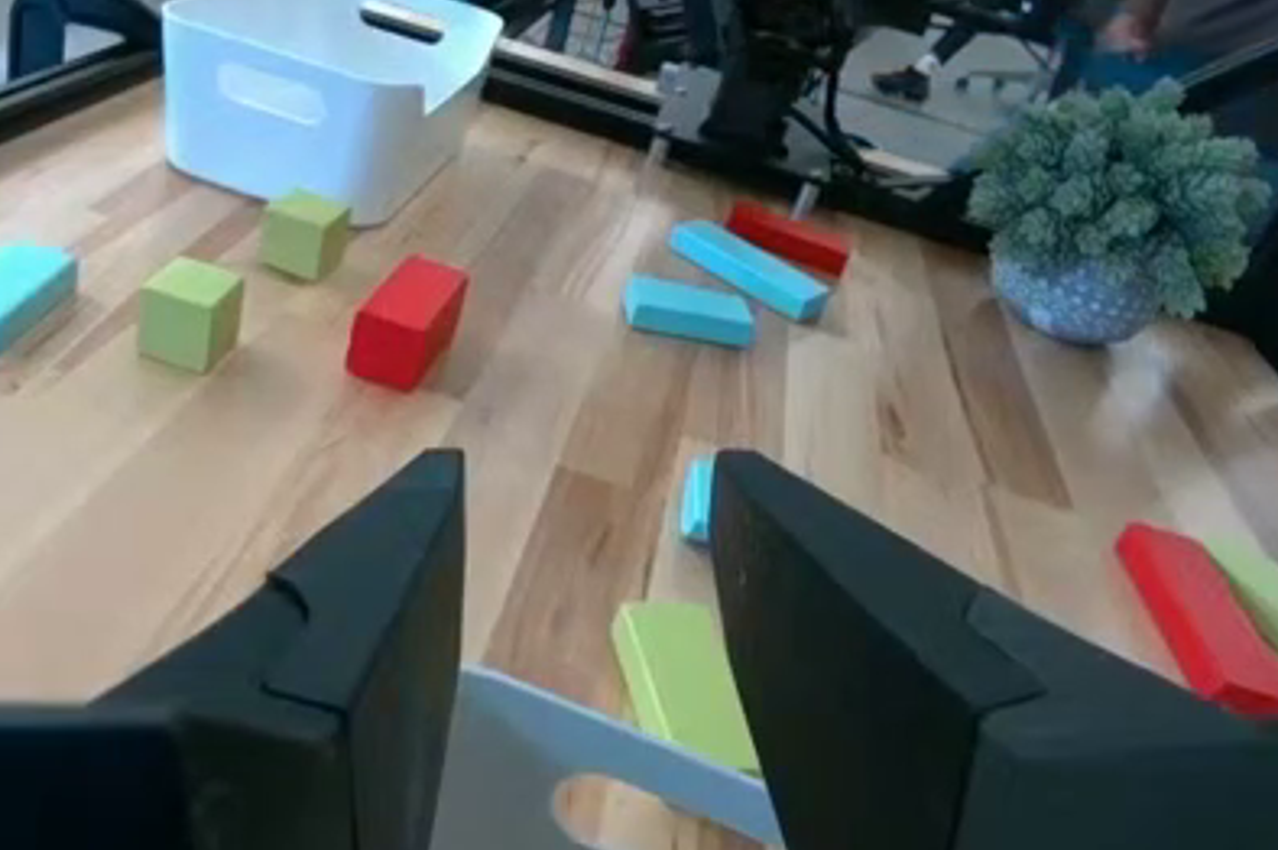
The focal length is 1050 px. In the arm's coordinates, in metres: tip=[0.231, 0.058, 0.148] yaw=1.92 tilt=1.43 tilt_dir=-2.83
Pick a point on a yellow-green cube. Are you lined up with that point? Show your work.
Yellow-green cube: pixel (189, 293)
Going straight down, the gripper lands: below the image
Error right in the image ~ -0.103 m
Error up in the image ~ 0.259 m
Image right, in the arm's axes = (cos(yaw), sin(yaw)) = (cos(1.92), sin(1.92)) = (-0.342, 0.940)
Image up, in the arm's axes = (-sin(yaw), cos(yaw)) = (-0.940, -0.342)
Move = error right * image right + error up * image up = -0.103 * (-0.342, 0.940) + 0.259 * (-0.940, -0.342) = (-0.208, -0.185) m
New position = tip + move = (0.231, 0.058) + (-0.208, -0.185) = (0.023, -0.127) m
Distance to move = sqrt((-0.208)**2 + (-0.185)**2) = 0.278 m
Lined up (within 0.02 m)? 0.278 >= 0.02, so no
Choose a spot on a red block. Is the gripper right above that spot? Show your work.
Red block: pixel (1227, 663)
Going straight down, the gripper lands: below the image
Error right in the image ~ 0.271 m
Error up in the image ~ 0.169 m
Image right, in the arm's axes = (cos(yaw), sin(yaw)) = (cos(1.92), sin(1.92)) = (-0.342, 0.940)
Image up, in the arm's axes = (-sin(yaw), cos(yaw)) = (-0.940, -0.342)
Move = error right * image right + error up * image up = 0.271 * (-0.342, 0.940) + 0.169 * (-0.940, -0.342) = (-0.252, 0.197) m
New position = tip + move = (0.231, 0.058) + (-0.252, 0.197) = (-0.021, 0.255) m
Distance to move = sqrt((-0.252)**2 + 0.197**2) = 0.320 m
Lined up (within 0.02 m)? 0.320 >= 0.02, so no
